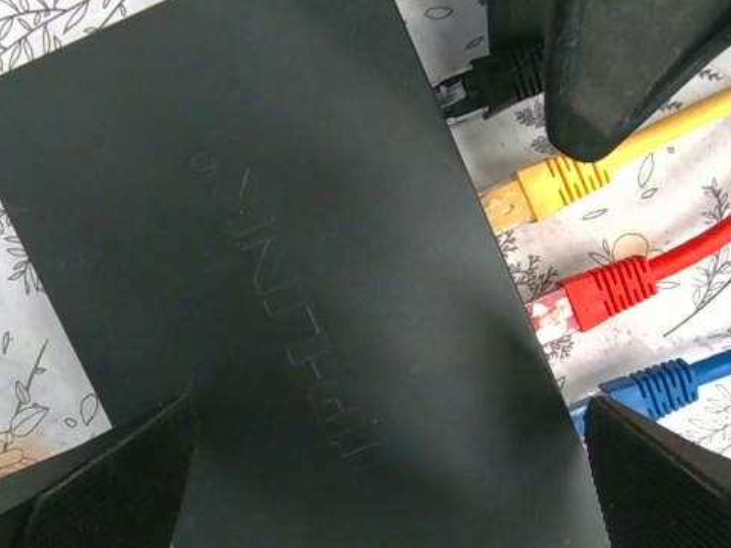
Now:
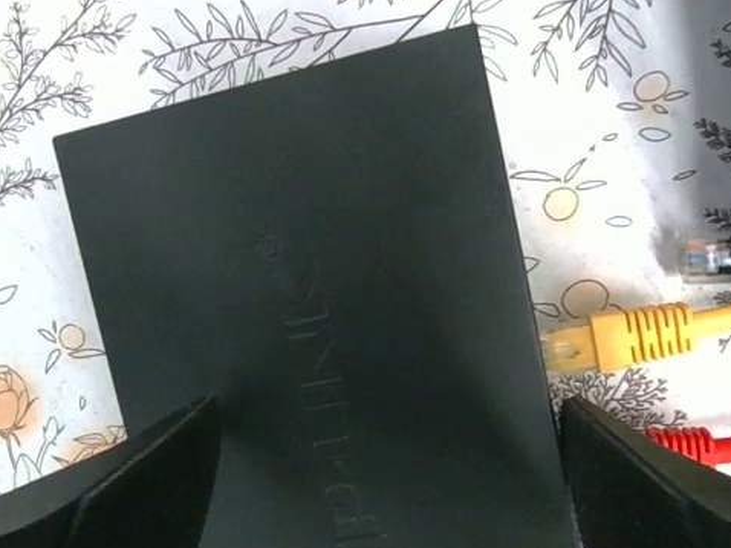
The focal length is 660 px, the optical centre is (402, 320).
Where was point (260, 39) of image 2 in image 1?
[47, 8]
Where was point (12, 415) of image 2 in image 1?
out of view
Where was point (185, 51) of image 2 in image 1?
out of view
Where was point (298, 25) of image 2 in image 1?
out of view
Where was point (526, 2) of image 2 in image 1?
out of view
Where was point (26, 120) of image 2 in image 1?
out of view
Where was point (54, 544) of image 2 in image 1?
on the gripper
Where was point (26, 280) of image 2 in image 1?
out of view
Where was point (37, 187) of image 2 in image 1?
out of view
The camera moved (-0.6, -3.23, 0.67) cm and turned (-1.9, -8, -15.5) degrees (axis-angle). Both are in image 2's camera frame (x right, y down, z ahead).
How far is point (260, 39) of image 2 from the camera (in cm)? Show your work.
In image 1: (47, 8)
Lens distortion: small
Corrected for the turn = (47, 8) rotated by (1.9, 8, 15.5) degrees = (245, -71)
Parallax in y = -71 - 39 = -110 px
Pixels from centre = -71 - 320 = -391 px
Depth = (focal length * move down - pixels from centre * move ahead) / parallax = (660 * (-3.23) - (-391) * 0.67) / (-110) = (-2131.8 - (-261.97)) / (-110) = -1869.83 / (-110) = 17.0 cm
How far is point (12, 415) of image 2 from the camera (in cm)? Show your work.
In image 1: out of view, so can't triangulate
Depth ~ 18.9 cm
